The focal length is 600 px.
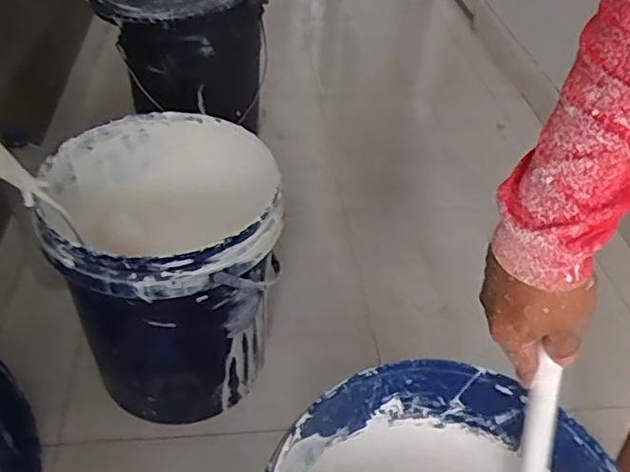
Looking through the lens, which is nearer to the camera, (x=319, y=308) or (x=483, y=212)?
(x=319, y=308)

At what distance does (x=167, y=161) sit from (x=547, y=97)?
4.934 feet

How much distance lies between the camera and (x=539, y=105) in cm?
196.2

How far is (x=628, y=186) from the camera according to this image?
1.162 feet

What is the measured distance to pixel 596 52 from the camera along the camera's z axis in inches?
13.17

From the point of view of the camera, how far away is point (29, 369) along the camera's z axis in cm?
98.8

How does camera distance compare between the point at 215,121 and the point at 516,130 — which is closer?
the point at 215,121

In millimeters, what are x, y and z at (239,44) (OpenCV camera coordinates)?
(-146, -370, 1166)

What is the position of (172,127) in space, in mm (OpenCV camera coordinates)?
(-211, -160, 897)

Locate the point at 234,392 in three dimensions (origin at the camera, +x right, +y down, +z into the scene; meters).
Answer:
(-0.124, 0.241, 0.933)

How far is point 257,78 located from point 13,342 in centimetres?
68.4

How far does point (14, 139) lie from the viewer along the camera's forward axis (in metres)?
0.917

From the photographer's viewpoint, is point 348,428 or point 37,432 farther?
point 37,432

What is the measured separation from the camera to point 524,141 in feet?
6.265

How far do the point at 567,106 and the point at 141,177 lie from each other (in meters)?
0.691

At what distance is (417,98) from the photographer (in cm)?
201.1

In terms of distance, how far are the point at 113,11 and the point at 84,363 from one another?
2.052 feet

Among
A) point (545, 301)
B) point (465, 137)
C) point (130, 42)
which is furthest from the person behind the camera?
point (465, 137)

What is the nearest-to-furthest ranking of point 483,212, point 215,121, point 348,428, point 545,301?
point 545,301
point 348,428
point 215,121
point 483,212

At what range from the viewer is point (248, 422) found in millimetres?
923

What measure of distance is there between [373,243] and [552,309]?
872 millimetres

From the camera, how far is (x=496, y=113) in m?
1.945

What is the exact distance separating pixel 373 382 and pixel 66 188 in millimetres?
510
